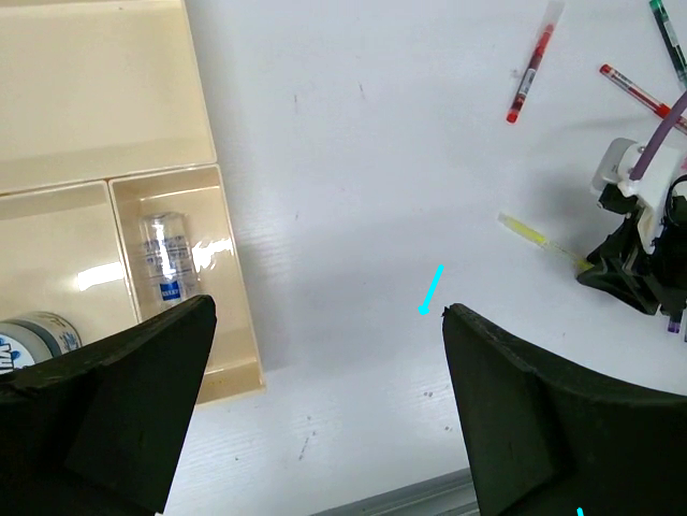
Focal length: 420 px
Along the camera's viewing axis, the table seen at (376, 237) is 398 millimetres out.
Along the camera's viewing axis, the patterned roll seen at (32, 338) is 280 millimetres out.
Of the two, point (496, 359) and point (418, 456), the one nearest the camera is point (496, 359).
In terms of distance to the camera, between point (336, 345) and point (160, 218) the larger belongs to point (336, 345).
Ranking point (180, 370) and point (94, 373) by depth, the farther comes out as point (180, 370).
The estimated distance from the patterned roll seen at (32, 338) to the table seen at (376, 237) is 277 millimetres.
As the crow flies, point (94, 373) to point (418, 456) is 386 millimetres.
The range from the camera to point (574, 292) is 449 millimetres.
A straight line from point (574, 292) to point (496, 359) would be 411 millimetres long.
